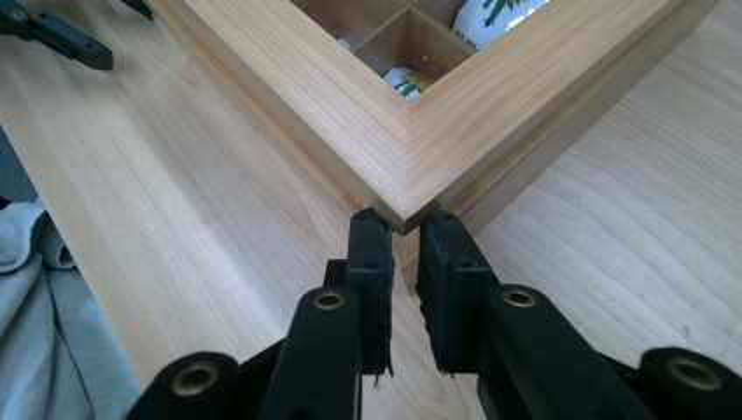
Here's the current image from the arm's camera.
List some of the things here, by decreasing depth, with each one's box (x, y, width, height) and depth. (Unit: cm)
- gray cloth: [38, 222, 37, 48]; 25.8 cm
- gray cloth: [0, 203, 142, 217]; 22.0 cm

